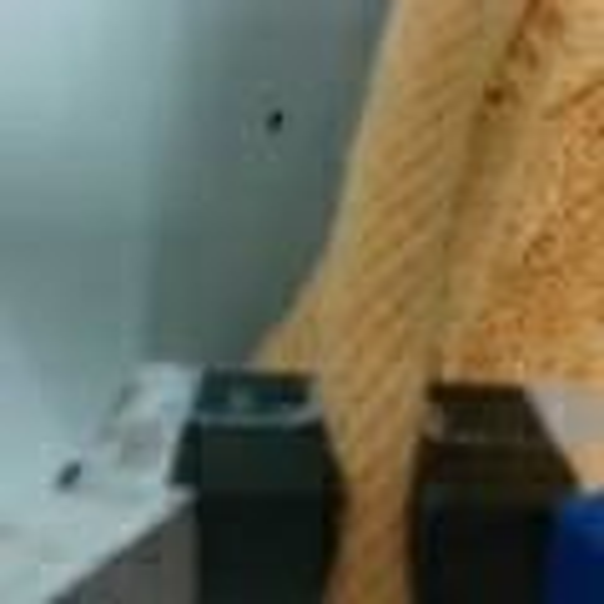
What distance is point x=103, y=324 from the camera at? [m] About 0.135 m.
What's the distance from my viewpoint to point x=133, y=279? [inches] 5.2 in, roughly.
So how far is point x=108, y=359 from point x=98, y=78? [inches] approx 1.9 in
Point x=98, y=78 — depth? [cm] Around 12.4 cm.
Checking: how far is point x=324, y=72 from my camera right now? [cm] I'd estimate 12.6 cm.
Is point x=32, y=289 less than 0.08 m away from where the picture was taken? no
